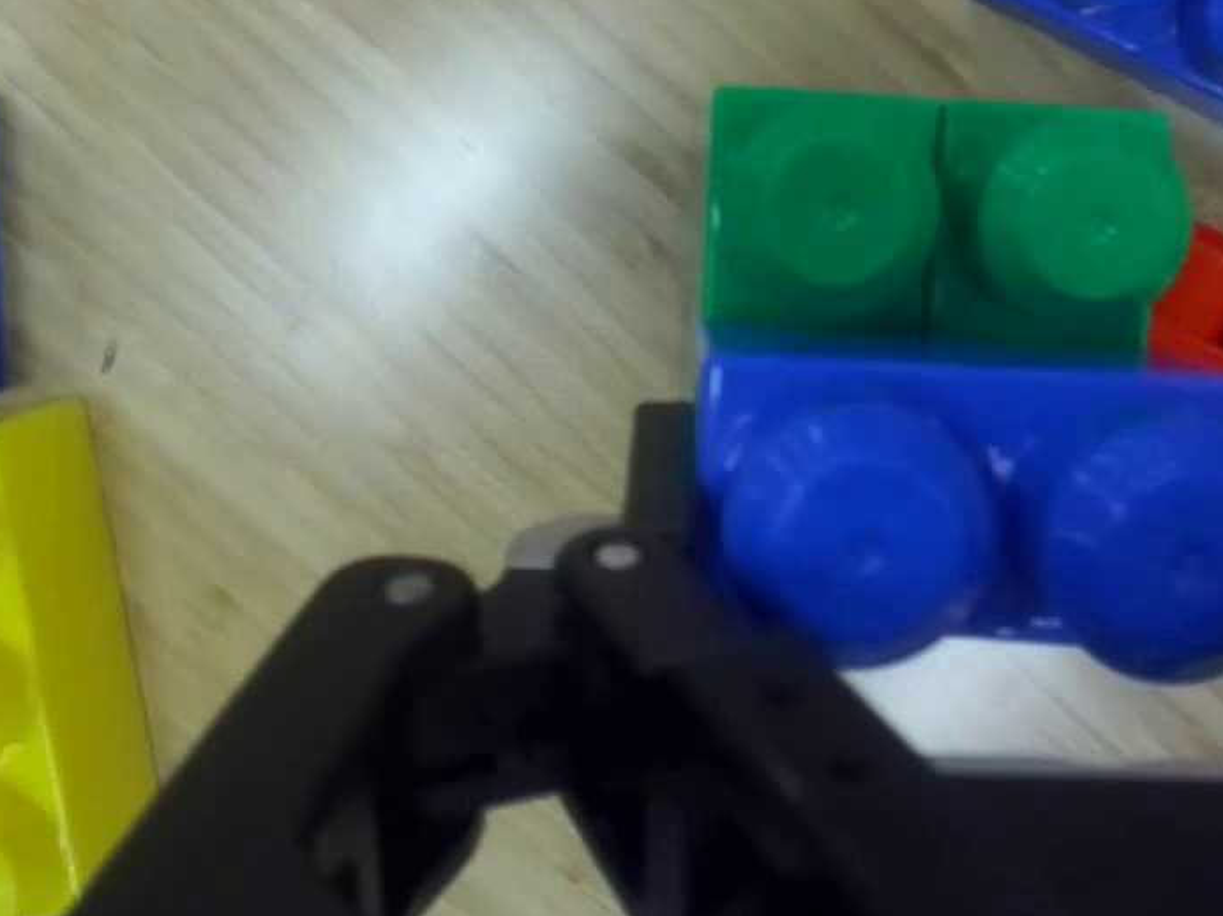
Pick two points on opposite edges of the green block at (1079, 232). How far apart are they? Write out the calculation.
Physical span: about 3.0 cm
Endpoints: (947, 224), (1190, 240)
Span in pixels = sqrt((1190 - 947)^2 + (240 - 224)^2) = 244 px
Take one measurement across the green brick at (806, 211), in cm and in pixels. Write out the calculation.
Physical span: about 2.9 cm
Endpoints: (708, 207), (937, 218)
Span in pixels = sqrt((937 - 708)^2 + (218 - 207)^2) = 229 px
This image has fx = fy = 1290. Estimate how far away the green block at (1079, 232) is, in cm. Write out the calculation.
Distance from the camera = focal length * physical span / span in pixels = 1290 * 3.0 / 244 = 15.9 cm
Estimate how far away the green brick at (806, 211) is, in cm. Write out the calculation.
Distance from the camera = focal length * physical span / span in pixels = 1290 * 2.9 / 229 = 16.3 cm
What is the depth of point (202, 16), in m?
0.265
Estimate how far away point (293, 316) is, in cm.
27.4
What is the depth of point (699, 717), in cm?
9.2
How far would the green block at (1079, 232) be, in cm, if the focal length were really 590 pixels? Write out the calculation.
Distance from the camera = focal length * physical span / span in pixels = 590 * 3.0 / 244 = 7.3 cm
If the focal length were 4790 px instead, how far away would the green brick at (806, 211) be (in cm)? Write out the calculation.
Distance from the camera = focal length * physical span / span in pixels = 4790 * 2.9 / 229 = 60.7 cm
